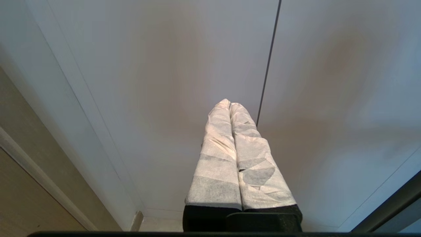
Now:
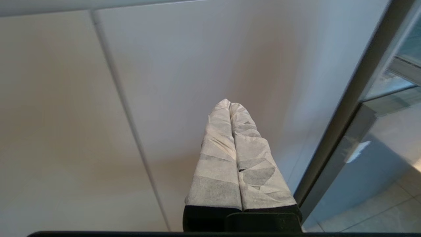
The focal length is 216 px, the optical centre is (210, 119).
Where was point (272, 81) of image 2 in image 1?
[327, 73]
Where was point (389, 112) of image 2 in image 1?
out of view
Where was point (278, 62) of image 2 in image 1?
[336, 54]
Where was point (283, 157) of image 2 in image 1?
[324, 153]
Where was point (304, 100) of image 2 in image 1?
[355, 96]
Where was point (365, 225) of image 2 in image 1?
out of view
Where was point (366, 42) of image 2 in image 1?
out of view
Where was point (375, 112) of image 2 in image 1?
out of view
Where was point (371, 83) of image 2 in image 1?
out of view
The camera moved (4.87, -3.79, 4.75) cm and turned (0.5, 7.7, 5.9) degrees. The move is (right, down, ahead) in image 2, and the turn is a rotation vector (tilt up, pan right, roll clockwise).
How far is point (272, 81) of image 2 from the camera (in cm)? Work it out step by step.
Same point in image 1: (327, 73)
Lens distortion: small
Corrected for the turn = (327, 73) rotated by (-0.5, -7.7, -5.9) degrees = (287, 68)
Disparity in x = 287 − 272 = 15 px
Pixels from centre = 287 − 210 = 77 px
Depth = (focal length × move right − pixels from centre × move ahead) / disparity = (216 × 4.87 − 77 × 4.75) / 15 = (1051.92 − 365.75) / 15 = 686.17 / 15 = 45.7 cm
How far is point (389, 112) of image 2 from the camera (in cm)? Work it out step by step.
Same point in image 1: out of view, so can't triangulate
Depth ≈ 56.1 cm
